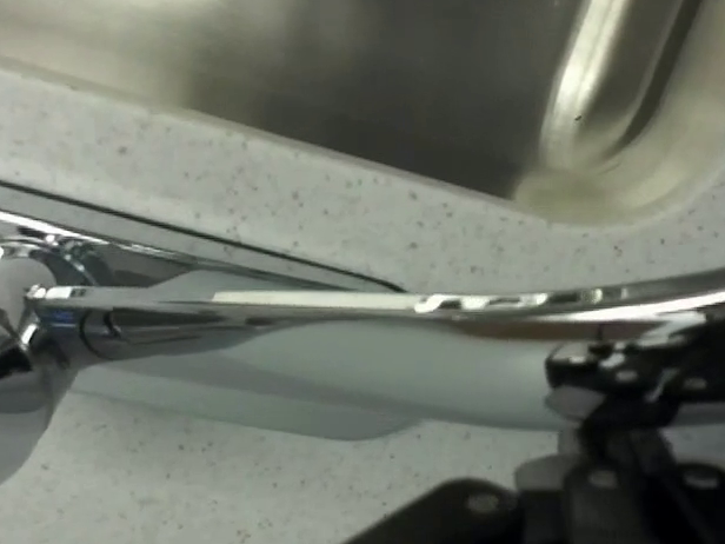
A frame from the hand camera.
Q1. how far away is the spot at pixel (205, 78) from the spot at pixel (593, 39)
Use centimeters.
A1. 17 centimeters.

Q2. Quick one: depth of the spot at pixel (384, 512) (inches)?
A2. 13 inches.

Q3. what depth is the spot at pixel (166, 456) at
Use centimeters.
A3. 31 centimeters.

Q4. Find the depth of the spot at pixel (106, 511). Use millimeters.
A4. 324 millimeters.

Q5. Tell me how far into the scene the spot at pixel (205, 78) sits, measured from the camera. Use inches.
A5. 16 inches.

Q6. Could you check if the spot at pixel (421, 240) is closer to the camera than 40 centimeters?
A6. Yes.

